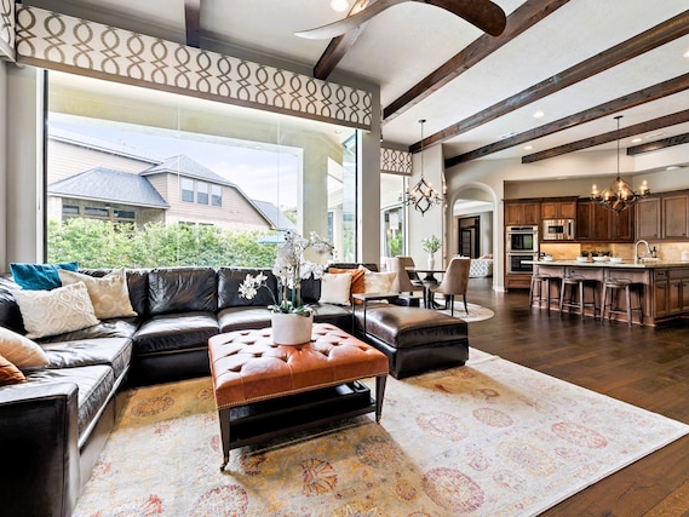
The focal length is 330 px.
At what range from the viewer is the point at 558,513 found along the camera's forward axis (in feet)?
4.40

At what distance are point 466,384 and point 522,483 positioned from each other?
43.2 inches

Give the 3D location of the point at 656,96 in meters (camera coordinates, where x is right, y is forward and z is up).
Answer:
(4.40, 4.53, 2.29)

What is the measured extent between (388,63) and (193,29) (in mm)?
2300

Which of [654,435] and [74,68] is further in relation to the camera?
[74,68]

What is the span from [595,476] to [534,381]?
45.2 inches

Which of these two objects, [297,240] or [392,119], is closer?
[297,240]

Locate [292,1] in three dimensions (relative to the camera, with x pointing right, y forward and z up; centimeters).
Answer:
(-50, 324, 250)

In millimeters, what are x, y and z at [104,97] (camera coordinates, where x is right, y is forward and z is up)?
(-2789, 3941, 1878)

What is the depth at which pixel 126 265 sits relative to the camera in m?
3.91

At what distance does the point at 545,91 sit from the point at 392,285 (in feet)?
11.6

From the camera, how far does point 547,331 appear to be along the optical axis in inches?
169

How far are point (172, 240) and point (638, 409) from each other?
473 cm

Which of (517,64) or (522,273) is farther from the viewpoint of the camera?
(522,273)

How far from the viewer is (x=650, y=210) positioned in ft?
24.6

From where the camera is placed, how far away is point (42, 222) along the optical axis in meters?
3.47

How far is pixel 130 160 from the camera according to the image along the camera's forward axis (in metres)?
4.04

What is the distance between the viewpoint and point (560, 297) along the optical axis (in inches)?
224

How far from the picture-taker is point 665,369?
9.35 feet

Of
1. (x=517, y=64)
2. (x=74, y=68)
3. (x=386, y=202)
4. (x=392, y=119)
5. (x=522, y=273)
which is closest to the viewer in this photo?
(x=74, y=68)

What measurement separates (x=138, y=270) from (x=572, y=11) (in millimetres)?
4982

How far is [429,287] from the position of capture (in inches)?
217

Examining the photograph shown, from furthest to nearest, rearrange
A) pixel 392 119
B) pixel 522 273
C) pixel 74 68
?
pixel 522 273 → pixel 392 119 → pixel 74 68
